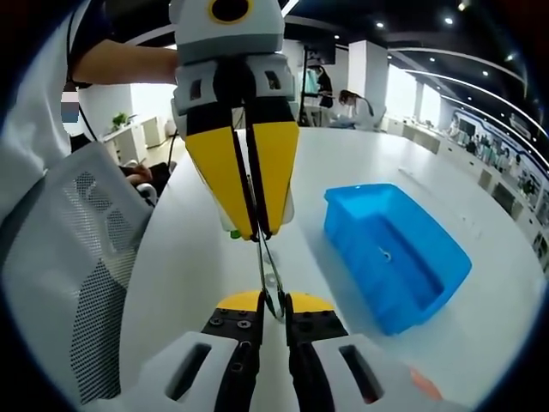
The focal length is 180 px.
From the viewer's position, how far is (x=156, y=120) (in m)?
2.78

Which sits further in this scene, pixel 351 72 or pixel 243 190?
pixel 351 72

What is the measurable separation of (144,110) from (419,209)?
4730 mm

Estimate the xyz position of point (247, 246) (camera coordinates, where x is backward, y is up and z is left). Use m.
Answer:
(-0.198, -0.041, 0.032)

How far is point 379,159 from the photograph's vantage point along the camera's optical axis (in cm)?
45.3

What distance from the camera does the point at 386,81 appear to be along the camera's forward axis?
2.76 metres

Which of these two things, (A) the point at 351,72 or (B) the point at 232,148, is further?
(A) the point at 351,72

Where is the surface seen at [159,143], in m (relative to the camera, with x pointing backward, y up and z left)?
(-3.132, 1.425, 2.485)

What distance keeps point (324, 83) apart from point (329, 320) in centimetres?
250.9

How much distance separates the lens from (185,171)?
36.4 cm

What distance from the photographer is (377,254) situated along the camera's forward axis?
127mm

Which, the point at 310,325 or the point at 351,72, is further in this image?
the point at 351,72

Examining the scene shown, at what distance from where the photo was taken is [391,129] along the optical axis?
2.41 meters

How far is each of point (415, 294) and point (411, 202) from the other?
0.384 ft

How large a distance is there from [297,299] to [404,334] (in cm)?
12.6

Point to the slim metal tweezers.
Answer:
(262, 262)

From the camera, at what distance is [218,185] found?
63 millimetres

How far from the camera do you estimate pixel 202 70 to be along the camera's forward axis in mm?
85
